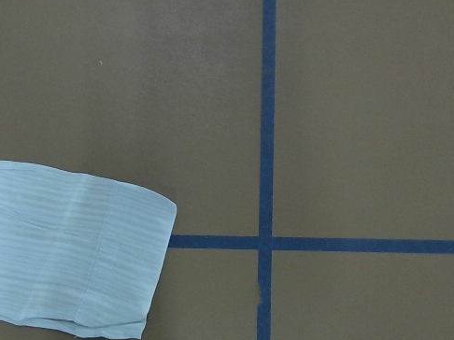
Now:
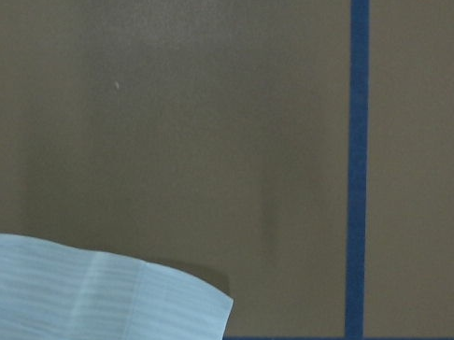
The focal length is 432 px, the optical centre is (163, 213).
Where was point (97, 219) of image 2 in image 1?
[85, 152]
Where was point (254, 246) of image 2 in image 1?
[194, 171]
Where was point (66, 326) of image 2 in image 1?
[62, 224]
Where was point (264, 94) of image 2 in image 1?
[202, 67]
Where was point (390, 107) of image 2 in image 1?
[290, 76]
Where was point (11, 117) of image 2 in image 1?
[30, 83]
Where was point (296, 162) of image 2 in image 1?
[224, 113]
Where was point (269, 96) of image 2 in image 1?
[205, 69]
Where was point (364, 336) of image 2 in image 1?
[273, 236]
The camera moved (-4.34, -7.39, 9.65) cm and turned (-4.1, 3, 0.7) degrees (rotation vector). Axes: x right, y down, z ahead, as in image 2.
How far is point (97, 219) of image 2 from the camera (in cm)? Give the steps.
In image 1: (85, 152)
Lens distortion: small
Corrected for the turn = (85, 152) rotated by (4.1, -3, -0.7) degrees = (59, 120)
Shift in y = 120 - 219 = -99 px
Pixels from centre = 120 - 213 = -93 px
Depth = (focal length * move down - pixels from centre * move ahead) / shift = (432 * (-7.39) - (-93) * 9.65) / (-99) = (-3192.48 - (-897.45)) / (-99) = -2295.03 / (-99) = 23.2 cm
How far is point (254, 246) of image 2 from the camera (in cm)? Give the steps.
In image 1: (194, 171)
Lens distortion: small
Corrected for the turn = (194, 171) rotated by (4.1, -3, -0.7) degrees = (171, 139)
Shift in y = 139 - 246 = -107 px
Pixels from centre = 139 - 213 = -74 px
Depth = (focal length * move down - pixels from centre * move ahead) / shift = (432 * (-7.39) - (-74) * 9.65) / (-107) = (-3192.48 - (-714.1)) / (-107) = -2478.38 / (-107) = 23.2 cm
